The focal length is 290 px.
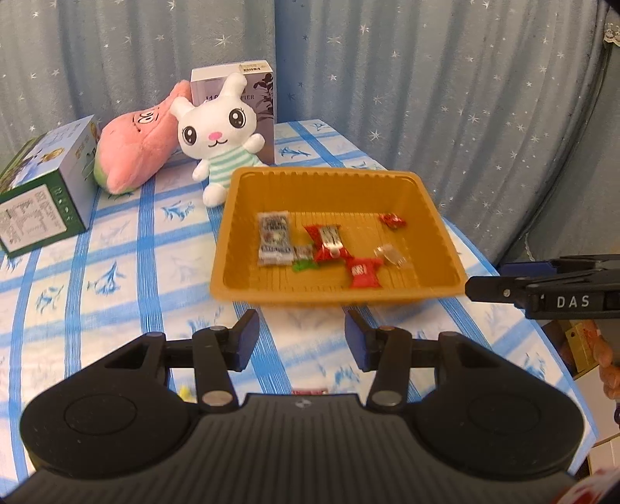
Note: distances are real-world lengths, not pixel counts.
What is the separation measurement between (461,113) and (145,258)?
920 mm

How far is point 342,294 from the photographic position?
266 mm

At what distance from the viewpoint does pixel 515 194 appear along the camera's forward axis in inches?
37.42

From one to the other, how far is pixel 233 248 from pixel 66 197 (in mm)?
299

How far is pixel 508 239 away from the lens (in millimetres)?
1103

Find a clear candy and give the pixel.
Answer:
(390, 254)

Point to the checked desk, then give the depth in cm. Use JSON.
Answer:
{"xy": [116, 271], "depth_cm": 33.9}

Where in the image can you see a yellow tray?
[337,291]

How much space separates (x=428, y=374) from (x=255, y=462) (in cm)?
29.1

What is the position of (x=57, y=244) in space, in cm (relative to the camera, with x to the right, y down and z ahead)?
(-41.5, -0.1, 36.0)

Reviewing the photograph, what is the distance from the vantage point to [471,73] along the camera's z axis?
2.095 feet

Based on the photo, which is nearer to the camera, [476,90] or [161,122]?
[161,122]

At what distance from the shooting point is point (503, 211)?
1028 mm

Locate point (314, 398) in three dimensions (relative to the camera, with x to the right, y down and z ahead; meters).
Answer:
(0.003, 0.035, 0.061)

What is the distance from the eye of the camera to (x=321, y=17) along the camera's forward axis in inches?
20.47

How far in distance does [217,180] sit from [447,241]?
331 millimetres

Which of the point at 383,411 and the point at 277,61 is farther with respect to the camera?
the point at 277,61

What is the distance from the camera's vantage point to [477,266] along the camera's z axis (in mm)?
379

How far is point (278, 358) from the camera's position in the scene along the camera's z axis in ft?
0.93

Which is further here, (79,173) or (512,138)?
(512,138)
